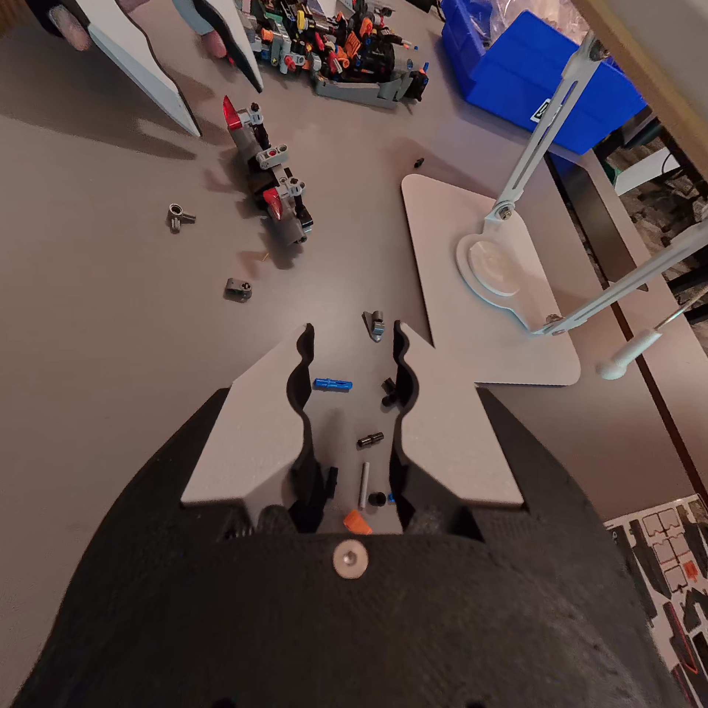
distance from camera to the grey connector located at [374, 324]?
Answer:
212 millimeters
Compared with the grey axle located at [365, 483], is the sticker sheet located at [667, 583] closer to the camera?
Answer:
No
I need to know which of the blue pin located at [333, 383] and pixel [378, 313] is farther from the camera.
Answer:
Pixel [378, 313]
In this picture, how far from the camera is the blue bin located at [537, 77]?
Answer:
407 millimeters
